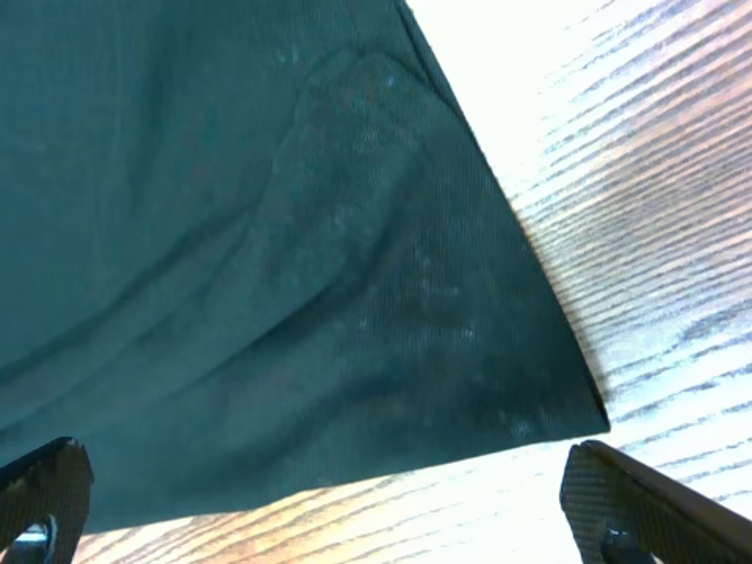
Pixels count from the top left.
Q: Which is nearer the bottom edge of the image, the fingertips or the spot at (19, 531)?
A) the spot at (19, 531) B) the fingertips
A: A)
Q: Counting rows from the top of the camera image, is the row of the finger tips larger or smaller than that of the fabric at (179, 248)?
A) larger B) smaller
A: A)
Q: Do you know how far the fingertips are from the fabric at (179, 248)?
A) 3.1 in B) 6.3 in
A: B)
